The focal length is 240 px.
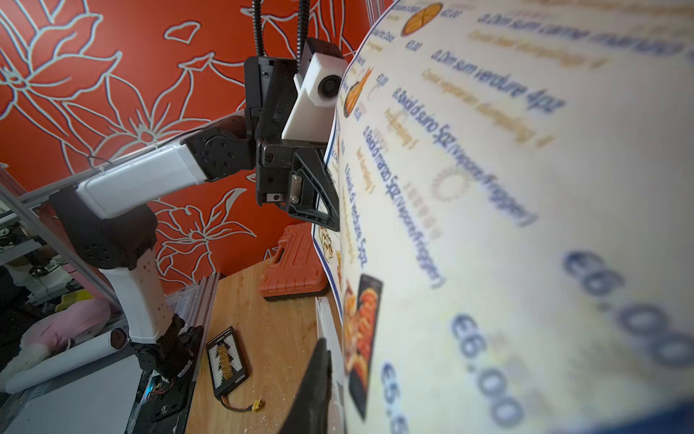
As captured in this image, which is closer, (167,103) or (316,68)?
(316,68)

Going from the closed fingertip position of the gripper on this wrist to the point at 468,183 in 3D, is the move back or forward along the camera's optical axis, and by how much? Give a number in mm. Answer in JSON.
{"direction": "back", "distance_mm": 38}

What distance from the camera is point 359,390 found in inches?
2.96

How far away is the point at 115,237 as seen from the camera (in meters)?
0.359

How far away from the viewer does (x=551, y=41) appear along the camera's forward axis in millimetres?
59

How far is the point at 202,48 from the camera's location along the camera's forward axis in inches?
23.63

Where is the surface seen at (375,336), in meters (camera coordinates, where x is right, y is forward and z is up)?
(0.011, 0.076, -0.036)

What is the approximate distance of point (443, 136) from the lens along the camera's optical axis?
67 millimetres

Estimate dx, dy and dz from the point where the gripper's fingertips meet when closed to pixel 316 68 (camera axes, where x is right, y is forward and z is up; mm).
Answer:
(-19, 102, 159)

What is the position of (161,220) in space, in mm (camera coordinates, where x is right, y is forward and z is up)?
(-546, 742, -25)

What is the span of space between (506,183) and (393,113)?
50 mm

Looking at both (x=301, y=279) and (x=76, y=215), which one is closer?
(x=76, y=215)

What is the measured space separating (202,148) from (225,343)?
0.468 m

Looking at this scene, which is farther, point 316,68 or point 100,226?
point 100,226

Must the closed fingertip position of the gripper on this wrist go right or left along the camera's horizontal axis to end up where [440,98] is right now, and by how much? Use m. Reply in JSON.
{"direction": "right", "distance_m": 0.030}

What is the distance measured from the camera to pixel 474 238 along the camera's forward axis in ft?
0.177

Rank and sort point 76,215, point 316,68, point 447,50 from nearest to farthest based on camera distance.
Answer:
1. point 447,50
2. point 316,68
3. point 76,215

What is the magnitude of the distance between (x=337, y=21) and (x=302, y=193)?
61.6cm

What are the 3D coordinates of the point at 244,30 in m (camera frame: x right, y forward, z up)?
(-0.239, 0.609, 0.423)

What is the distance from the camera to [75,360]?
0.643m

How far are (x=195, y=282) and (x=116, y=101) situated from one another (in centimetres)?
55.2

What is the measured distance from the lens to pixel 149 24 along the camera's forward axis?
1.826ft

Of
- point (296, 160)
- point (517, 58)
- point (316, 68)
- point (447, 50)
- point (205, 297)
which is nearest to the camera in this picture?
point (517, 58)

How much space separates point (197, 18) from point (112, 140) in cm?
36.1

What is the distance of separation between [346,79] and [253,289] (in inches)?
27.21

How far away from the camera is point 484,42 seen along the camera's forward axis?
0.071 meters

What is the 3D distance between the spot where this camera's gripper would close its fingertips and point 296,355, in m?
0.506
